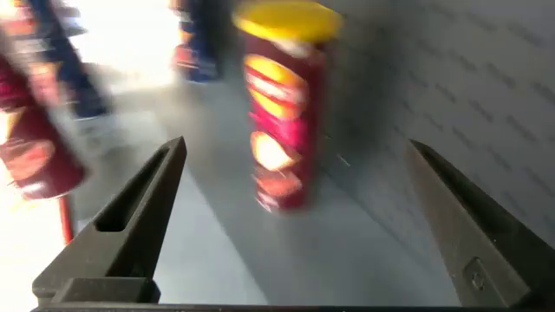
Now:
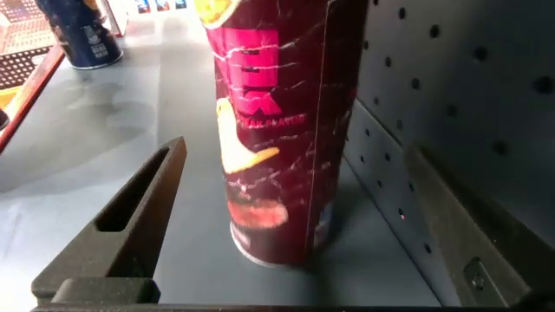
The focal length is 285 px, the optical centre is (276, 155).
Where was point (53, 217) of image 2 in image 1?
hidden
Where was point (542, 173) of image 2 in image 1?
[389, 144]
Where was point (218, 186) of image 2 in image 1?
[238, 184]
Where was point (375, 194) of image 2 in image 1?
[328, 169]
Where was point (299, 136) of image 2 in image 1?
[304, 146]
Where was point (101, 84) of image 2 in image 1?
[107, 131]
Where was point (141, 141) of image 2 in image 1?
hidden
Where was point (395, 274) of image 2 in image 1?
[347, 204]
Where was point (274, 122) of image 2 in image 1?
[295, 142]
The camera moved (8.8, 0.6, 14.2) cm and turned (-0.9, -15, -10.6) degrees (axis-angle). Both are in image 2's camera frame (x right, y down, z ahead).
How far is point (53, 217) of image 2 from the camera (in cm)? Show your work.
In image 1: hidden, so can't triangulate
Estimated depth ≈ 20.9 cm
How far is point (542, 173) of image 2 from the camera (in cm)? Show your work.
In image 1: (389, 144)
Lens distortion: small
With the camera's turn undone = (389, 144) rotated by (0.9, 15, 10.6) degrees = (488, 169)
Disparity in x = 488 − 542 = -54 px
Pixels from centre = 488 − 276 = 212 px
Depth = (focal length × move right − pixels from centre × move ahead) ÷ disparity = (285 × 8.8 − 212 × 14.2) ÷ (-54) = (2508 − 3010.4) ÷ (-54) = -502.4 ÷ (-54) = 9.3 cm
